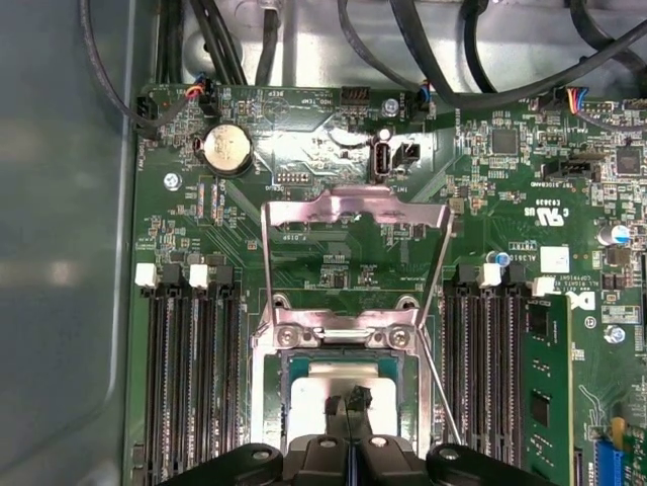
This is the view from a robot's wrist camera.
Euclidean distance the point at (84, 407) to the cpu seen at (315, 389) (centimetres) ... 8.5
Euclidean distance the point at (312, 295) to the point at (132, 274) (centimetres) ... 7.7
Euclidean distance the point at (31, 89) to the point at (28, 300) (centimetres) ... 6.0
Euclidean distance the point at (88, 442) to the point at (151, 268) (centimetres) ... 6.7
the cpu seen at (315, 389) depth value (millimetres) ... 163
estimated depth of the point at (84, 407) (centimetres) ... 14.1
